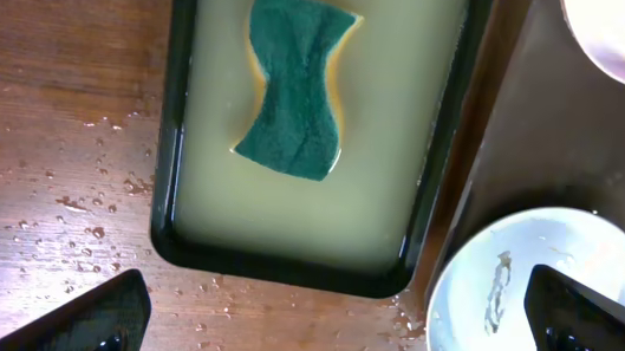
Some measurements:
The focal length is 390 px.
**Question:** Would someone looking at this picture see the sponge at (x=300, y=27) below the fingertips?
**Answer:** No.

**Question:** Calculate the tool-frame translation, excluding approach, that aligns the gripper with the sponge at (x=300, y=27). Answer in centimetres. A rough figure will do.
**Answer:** The gripper should go 3 centimetres left and 4 centimetres up.

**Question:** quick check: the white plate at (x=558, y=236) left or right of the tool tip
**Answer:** For the white plate at (x=558, y=236), it's right.

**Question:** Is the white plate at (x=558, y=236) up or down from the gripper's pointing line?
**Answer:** Go down.

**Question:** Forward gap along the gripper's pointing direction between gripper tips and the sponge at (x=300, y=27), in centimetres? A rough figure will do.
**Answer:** 19 centimetres forward.

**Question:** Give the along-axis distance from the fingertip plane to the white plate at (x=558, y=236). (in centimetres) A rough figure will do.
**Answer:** 18 centimetres forward.

